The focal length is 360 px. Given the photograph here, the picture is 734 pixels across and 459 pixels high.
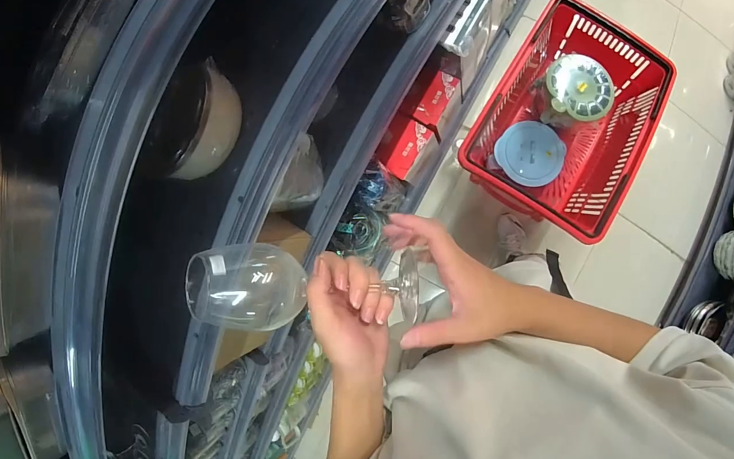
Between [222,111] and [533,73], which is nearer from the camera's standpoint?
[222,111]

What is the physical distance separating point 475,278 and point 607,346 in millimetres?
156

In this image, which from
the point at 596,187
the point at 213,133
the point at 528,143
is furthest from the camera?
the point at 528,143

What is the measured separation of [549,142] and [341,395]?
680 millimetres

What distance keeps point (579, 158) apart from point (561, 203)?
0.432 ft

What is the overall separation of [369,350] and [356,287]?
5.9cm

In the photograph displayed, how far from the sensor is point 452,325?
0.291 meters

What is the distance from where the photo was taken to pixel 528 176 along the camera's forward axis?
0.720 meters

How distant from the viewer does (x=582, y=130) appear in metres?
0.795

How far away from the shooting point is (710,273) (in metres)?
0.838

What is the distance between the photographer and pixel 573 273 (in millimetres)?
1177

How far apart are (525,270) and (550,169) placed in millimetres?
363

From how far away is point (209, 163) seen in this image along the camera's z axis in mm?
393

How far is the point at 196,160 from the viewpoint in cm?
36.9

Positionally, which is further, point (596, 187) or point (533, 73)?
point (533, 73)

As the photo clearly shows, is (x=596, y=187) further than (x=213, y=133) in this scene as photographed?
Yes

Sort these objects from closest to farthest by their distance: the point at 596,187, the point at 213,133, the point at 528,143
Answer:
the point at 213,133 → the point at 596,187 → the point at 528,143

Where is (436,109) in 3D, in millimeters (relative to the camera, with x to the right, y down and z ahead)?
(191, -347, 965)

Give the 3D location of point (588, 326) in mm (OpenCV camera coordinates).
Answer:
(214, 94, 287)

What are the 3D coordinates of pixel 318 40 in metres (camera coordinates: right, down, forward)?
(-0.069, -0.237, 0.401)

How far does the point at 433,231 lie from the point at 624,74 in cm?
72.4

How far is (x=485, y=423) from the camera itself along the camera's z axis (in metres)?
0.227

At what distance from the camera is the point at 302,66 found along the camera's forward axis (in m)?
0.408
